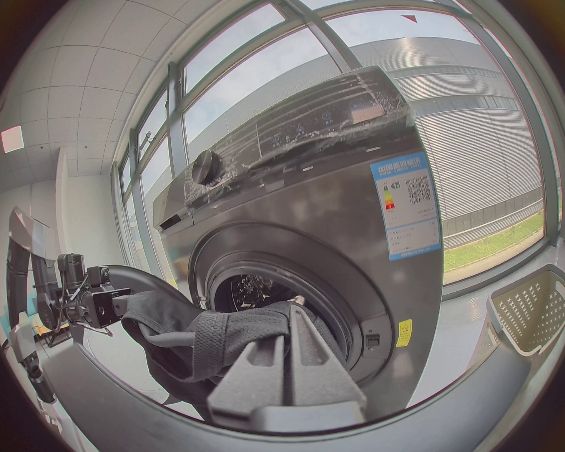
In three-dimensional space, how far apart are the spot at pixel (332,251) and the spot at pixel (260,211) in cm? Roughly is fine. Answer: about 11 centimeters
Looking at this photo, what's the depth of the spot at pixel (260,211) in cm? Roughly is fine. Answer: about 21 centimeters
Please tell me the depth of the spot at pixel (203,191) as seen from the camera. Measure in cm. Roughly is fine. Answer: about 24 centimeters
The spot at pixel (332,251) is how far from the camera in cm? Roughly is fine. Answer: about 18 centimeters
Need the farther of the spot at pixel (387,188) and the spot at pixel (353,263) from the camera. Answer: the spot at pixel (353,263)
Depth reading at the spot at pixel (298,239) in cm? Roughly is fine. Answer: about 20 centimeters
How far does the camera sit from the spot at pixel (171,164) in cm? Roughly is fine. Answer: about 112 centimeters
